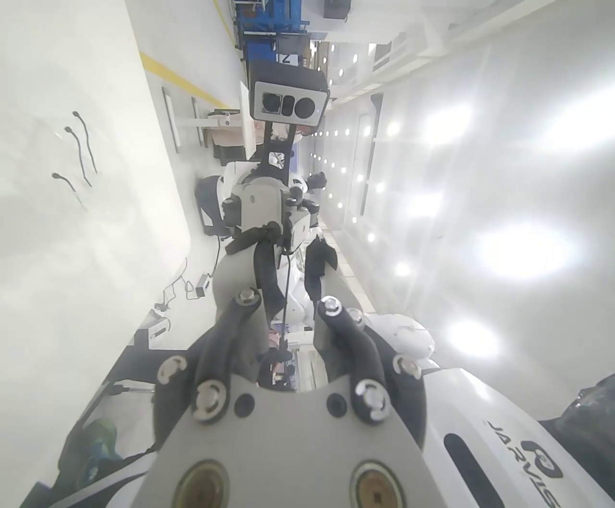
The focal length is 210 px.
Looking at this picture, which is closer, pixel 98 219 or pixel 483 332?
pixel 98 219

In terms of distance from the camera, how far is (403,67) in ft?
15.888

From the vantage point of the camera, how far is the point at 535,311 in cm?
307.9

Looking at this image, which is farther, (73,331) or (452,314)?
(452,314)

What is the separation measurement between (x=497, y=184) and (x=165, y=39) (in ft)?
15.638

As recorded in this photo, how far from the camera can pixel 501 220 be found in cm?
341.0

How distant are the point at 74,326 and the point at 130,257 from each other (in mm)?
144

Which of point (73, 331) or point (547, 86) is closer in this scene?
point (73, 331)

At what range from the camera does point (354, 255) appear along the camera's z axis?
637.5 cm

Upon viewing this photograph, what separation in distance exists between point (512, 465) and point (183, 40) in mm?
3506

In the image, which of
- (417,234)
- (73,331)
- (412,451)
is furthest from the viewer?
(417,234)

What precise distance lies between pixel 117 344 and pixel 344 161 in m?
7.419

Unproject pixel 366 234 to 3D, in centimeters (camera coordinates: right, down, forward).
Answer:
(202.0, -50.7, 610.6)

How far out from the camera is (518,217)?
10.601 feet

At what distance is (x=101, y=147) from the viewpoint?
0.340m

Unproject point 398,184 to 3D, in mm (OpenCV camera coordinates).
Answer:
(2494, -1652, 5189)

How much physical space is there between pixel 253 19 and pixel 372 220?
5143 millimetres

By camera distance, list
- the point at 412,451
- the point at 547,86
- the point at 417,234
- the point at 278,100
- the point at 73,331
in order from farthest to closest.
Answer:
1. the point at 417,234
2. the point at 547,86
3. the point at 73,331
4. the point at 278,100
5. the point at 412,451

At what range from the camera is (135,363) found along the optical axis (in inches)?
42.52

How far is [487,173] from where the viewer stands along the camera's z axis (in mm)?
3593

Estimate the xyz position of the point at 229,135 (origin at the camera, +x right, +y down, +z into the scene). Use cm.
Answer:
(-85.0, -150.2, 276.8)

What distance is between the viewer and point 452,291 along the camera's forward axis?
13.249ft

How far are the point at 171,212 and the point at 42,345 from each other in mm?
374
